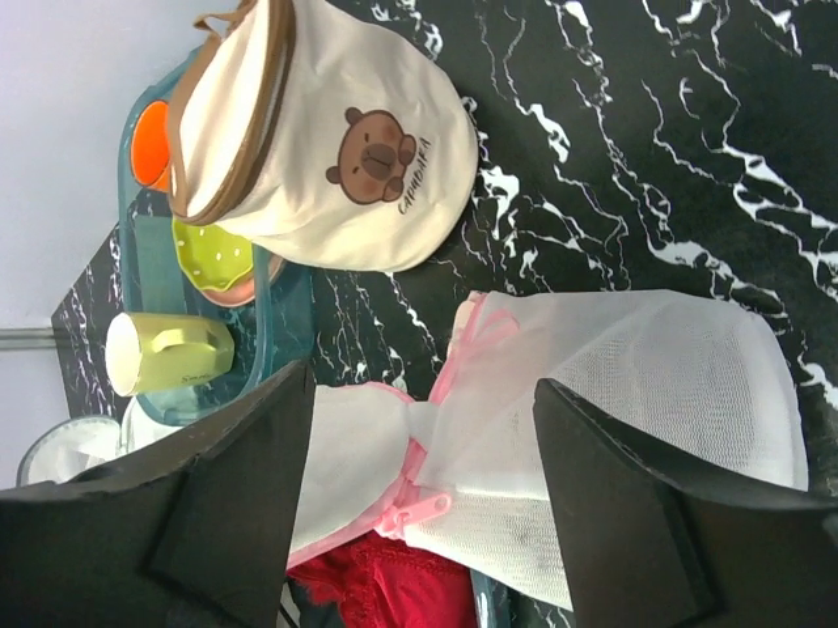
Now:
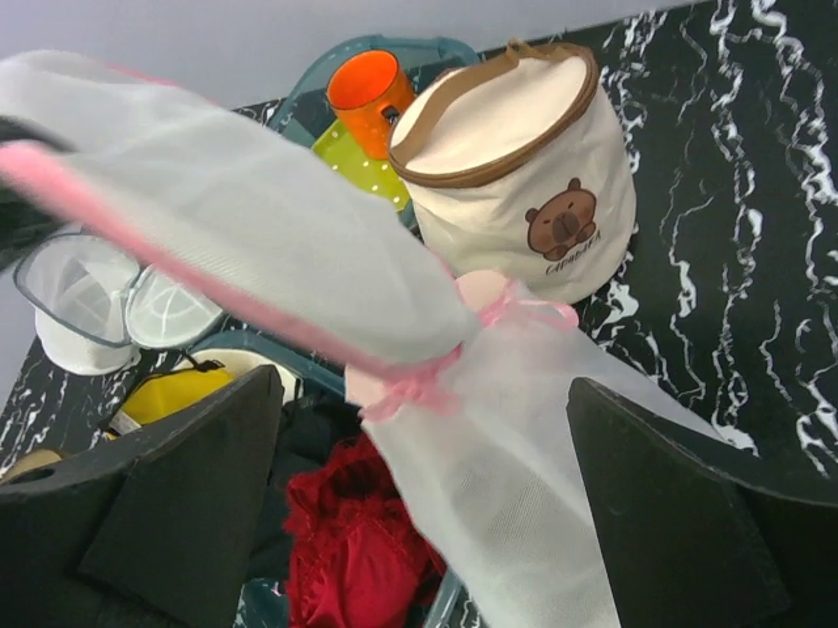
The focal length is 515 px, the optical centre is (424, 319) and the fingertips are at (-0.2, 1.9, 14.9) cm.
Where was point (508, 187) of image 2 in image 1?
[277, 170]
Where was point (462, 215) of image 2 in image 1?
[273, 221]
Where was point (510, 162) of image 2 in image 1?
[249, 146]
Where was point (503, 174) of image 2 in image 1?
[260, 162]
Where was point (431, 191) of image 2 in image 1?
[228, 220]
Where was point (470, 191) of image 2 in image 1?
[250, 199]
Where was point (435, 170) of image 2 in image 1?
[206, 201]
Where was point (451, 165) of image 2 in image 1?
[215, 186]
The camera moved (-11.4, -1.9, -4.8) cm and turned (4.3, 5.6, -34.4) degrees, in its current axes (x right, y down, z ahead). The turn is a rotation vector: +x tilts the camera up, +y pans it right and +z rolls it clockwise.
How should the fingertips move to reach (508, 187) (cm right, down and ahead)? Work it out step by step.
Match in image 1: (277, 170)
Lens distortion: small
Corrected for the turn = (277, 170) rotated by (-4.3, -5.6, 34.4) degrees = (328, 135)
Parallax in x = 328 - 508 = -180 px
Pixels from centre = 328 - 424 = -96 px
Depth = (focal length * move right - pixels from centre * move ahead) / parallax = (515 * (-11.4) - (-96) * (-4.8)) / (-180) = (-5871 - 460.8) / (-180) = -6331.8 / (-180) = 35.2 cm
Right of the camera = (x - centre x) * depth / focal length = (508 - 424) * 35.2 / 515 = 5.7 cm
Down from the camera = (y - centre y) * depth / focal length = (187 - 319) * 35.2 / 515 = -9.0 cm
From the fingertips = (right, down, depth) - fingertips = (5.7, -9.0, 35.2) - (-0.2, 1.9, 14.9) = (5.9, -10.9, 20.3) cm
Would the fingertips close on that exact spot? no
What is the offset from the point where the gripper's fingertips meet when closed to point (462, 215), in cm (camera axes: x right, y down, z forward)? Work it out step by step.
Match in image 1: (273, 221)
Lens distortion: small
Corrected for the turn = (273, 221) rotated by (-4.3, -5.6, 34.4) degrees = (295, 173)
Parallax in x = 295 - 462 = -167 px
Pixels from centre = 295 - 424 = -129 px
Depth = (focal length * move right - pixels from centre * move ahead) / parallax = (515 * (-11.4) - (-129) * (-4.8)) / (-167) = (-5871 - 619.2) / (-167) = -6490.2 / (-167) = 38.9 cm
Right of the camera = (x - centre x) * depth / focal length = (462 - 424) * 38.9 / 515 = 2.9 cm
Down from the camera = (y - centre y) * depth / focal length = (215 - 319) * 38.9 / 515 = -7.9 cm
From the fingertips = (right, down, depth) - fingertips = (2.9, -7.9, 38.9) - (-0.2, 1.9, 14.9) = (3.1, -9.8, 24.0) cm
Would the fingertips close on that exact spot? no
